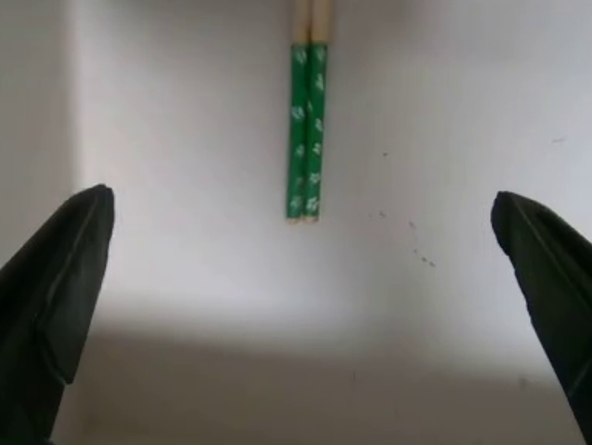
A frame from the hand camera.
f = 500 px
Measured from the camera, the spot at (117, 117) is 201 millimeters away.
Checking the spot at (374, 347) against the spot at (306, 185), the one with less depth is the spot at (306, 185).
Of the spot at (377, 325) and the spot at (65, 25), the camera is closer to the spot at (65, 25).
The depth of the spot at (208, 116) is 200 millimeters.
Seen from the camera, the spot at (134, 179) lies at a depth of 212 millimeters.
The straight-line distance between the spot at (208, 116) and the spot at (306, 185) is 49 millimeters.
